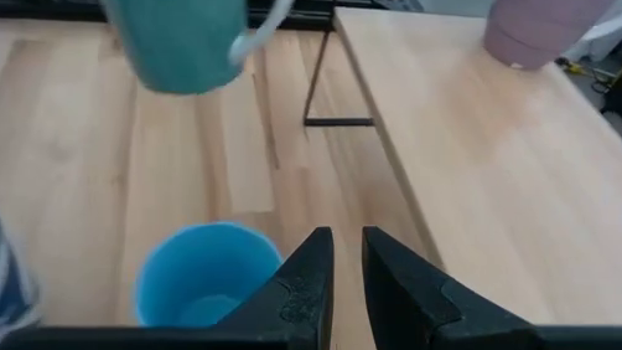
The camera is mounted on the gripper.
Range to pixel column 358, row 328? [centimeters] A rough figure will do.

That's 32cm.

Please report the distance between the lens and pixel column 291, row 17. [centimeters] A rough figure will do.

57cm.

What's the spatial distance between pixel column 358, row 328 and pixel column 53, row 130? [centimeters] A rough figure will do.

About 34cm.

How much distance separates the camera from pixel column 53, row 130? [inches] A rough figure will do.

The depth is 16in.

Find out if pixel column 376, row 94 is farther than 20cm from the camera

yes

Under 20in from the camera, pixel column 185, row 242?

yes

